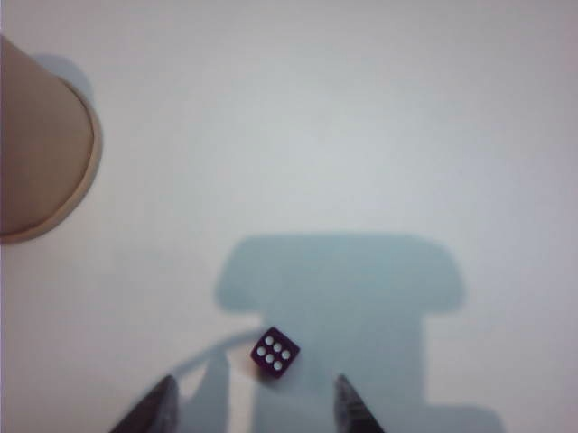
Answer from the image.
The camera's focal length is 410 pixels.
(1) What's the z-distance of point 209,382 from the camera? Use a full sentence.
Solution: The camera sees point 209,382 at a depth of 13.8 centimetres.
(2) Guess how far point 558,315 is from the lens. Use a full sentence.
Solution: The distance from the camera to point 558,315 is 13.9 centimetres.
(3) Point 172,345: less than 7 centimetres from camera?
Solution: nope
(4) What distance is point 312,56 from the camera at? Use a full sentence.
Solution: Point 312,56 is at a depth of 17.2 centimetres.
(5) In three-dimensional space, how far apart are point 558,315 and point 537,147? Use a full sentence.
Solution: The Euclidean distance from point 558,315 to point 537,147 measures 6.2 centimetres.
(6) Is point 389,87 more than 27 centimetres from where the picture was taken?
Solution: nope
